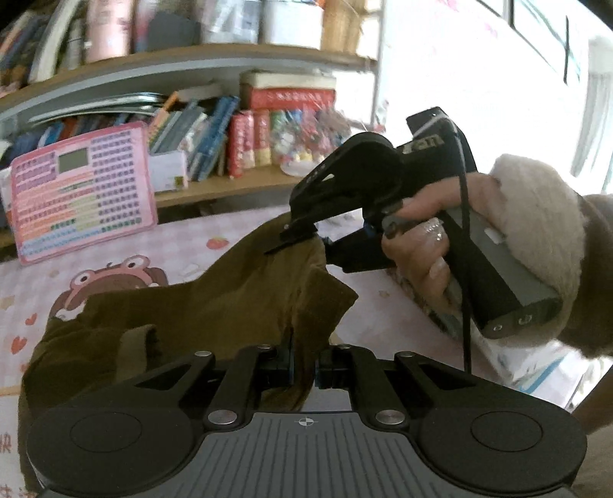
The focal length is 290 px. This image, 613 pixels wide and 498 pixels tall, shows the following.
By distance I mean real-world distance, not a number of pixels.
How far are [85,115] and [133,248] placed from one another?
307 millimetres

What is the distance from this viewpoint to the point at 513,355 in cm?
20.5

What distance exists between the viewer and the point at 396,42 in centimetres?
46.1

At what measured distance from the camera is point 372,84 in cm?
55.1

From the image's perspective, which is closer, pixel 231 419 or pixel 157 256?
pixel 231 419

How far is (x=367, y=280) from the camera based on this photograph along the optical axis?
0.389 metres

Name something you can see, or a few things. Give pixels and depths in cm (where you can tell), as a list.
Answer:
- pink patterned mat (184, 245): 43.3 cm
- fluffy sleeve (536, 229)
- bookshelf (228, 182): 57.7 cm
- pink toy keyboard (80, 195): 39.2 cm
- olive-brown garment (215, 302)

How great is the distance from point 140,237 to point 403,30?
789mm

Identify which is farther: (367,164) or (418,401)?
(367,164)

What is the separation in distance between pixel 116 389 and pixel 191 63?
2.025 feet

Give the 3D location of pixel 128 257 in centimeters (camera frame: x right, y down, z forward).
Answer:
(-28.8, -1.2, 39.7)

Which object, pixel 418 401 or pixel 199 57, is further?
pixel 199 57

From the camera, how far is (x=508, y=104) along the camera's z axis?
0.453 metres

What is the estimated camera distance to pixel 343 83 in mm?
582

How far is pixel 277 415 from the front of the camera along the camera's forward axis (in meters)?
0.060

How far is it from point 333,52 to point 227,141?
0.293 meters

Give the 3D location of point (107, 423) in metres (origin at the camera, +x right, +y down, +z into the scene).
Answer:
(-0.047, 0.037, 0.048)

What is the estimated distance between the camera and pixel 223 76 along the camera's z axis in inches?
22.18
